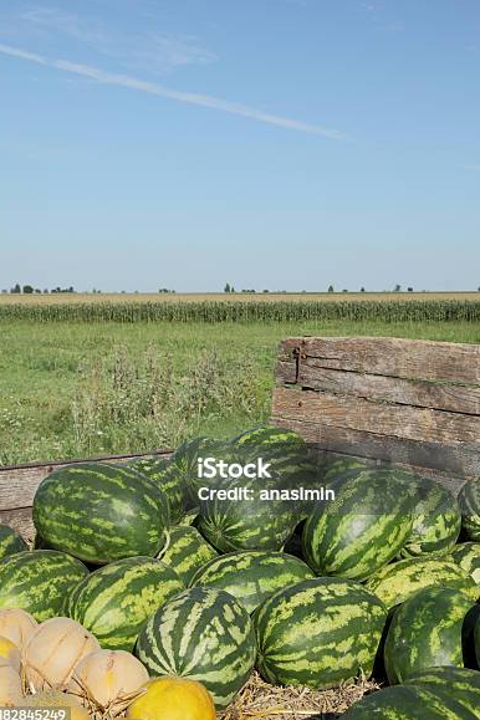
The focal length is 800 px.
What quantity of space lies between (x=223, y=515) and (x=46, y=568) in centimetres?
95

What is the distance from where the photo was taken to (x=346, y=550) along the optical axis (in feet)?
12.7

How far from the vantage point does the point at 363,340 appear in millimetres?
5697

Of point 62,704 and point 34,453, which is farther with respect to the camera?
point 34,453

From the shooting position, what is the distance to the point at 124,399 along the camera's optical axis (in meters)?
12.2

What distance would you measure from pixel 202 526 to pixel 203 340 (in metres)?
27.5

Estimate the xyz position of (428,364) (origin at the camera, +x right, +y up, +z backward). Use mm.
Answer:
(1255, -33, -5335)

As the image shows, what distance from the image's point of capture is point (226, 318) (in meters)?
59.2

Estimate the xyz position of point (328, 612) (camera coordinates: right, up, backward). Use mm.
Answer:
(382, -1084, -3448)

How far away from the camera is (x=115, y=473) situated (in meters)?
4.23

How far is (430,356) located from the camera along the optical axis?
5.31 metres

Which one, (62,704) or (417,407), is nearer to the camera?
(62,704)

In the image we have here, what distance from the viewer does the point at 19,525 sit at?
5.24 metres

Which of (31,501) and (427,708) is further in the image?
(31,501)

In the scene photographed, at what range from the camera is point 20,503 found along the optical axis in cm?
521

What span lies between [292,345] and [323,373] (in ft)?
1.22

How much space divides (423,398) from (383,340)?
539mm

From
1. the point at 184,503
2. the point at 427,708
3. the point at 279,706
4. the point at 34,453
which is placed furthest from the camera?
the point at 34,453

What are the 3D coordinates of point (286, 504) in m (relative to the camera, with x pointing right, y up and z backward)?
(0.25, -0.79, -4.37)

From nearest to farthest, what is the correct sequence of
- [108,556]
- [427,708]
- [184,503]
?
1. [427,708]
2. [108,556]
3. [184,503]

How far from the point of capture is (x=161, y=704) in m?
2.78

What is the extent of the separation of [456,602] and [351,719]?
120 centimetres

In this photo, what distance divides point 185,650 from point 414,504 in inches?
61.3
